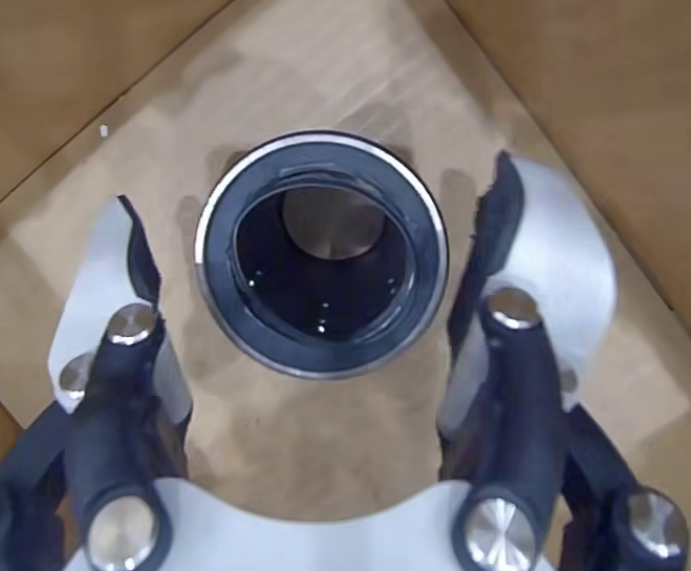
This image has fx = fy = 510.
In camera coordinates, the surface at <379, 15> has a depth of 14.7cm.
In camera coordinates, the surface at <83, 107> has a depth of 14.7cm.
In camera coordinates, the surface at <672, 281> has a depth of 15.0cm.
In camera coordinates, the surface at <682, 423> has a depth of 18.0cm.
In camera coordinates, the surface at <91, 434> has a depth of 7.4cm.
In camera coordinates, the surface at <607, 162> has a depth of 13.0cm.
